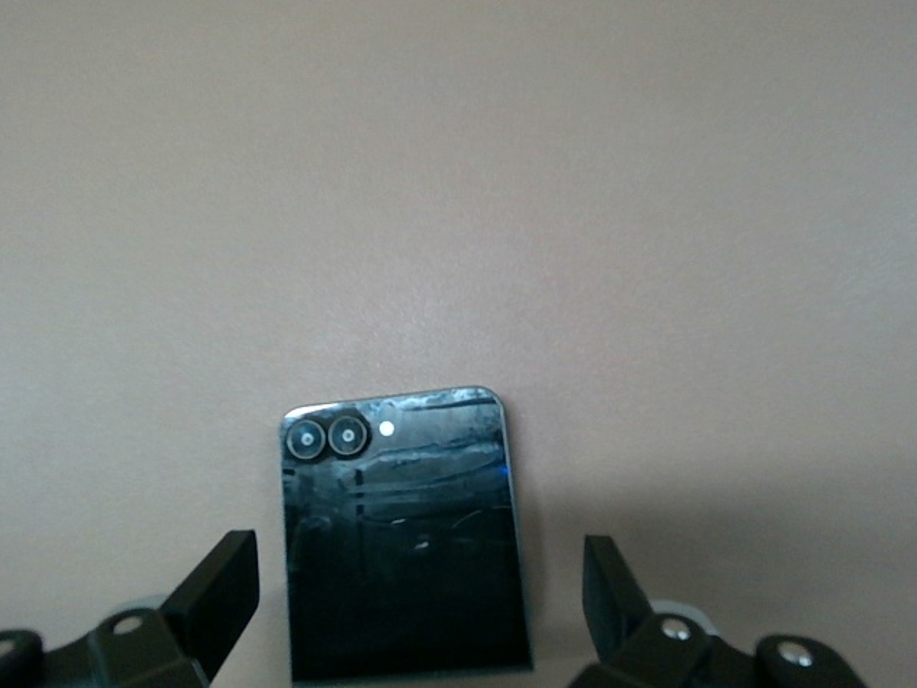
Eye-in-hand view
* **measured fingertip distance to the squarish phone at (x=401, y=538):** 0.3 inches
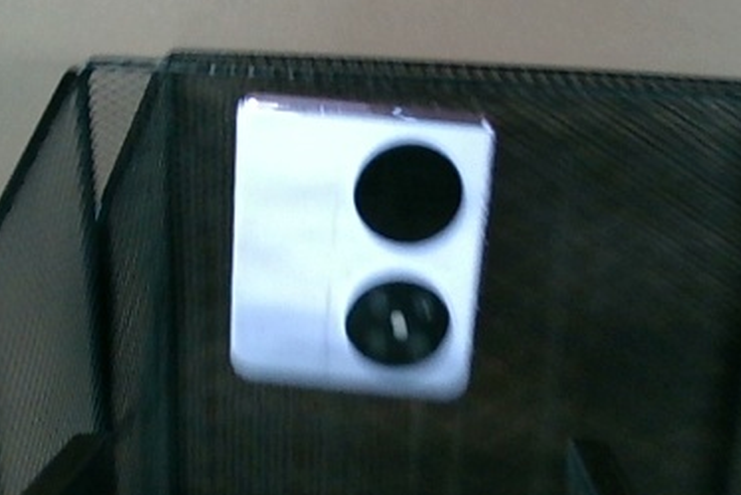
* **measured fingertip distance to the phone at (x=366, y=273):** 3.0 inches
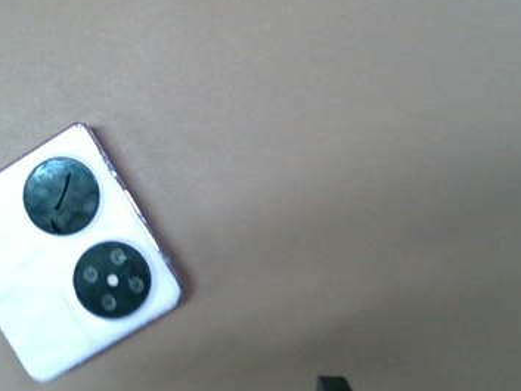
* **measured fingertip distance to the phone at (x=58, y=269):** 3.3 inches
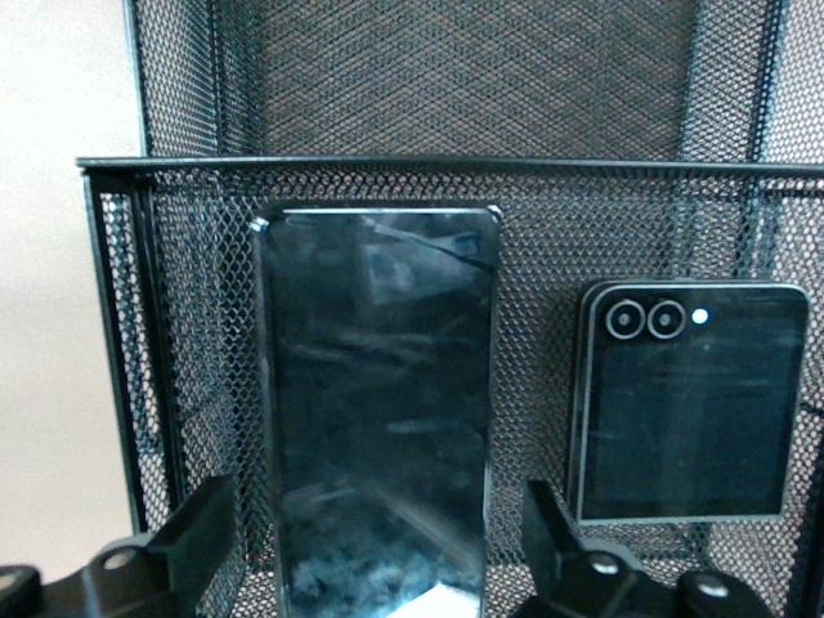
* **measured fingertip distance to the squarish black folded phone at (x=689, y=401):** 4.1 inches
